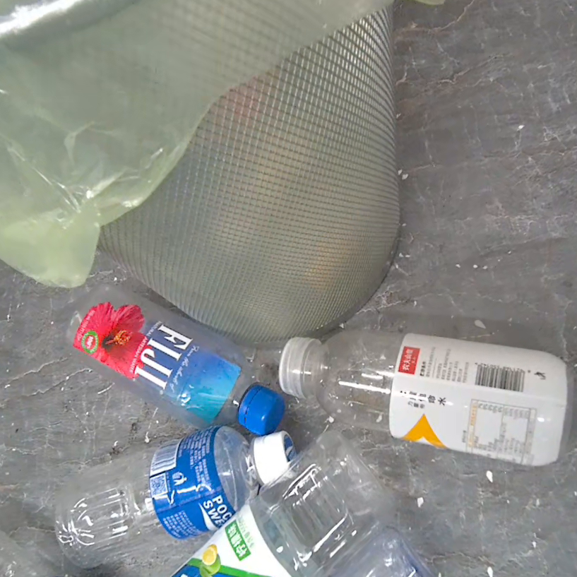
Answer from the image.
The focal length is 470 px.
How big is the white-label bottle @ (450, 393) along its longest side (centimeters)? No need to be exact. Just the number.

19

Let me know the depth of the white-label bottle @ (450, 393). (Unit: centimeters) No need to be exact. Just the number.

29

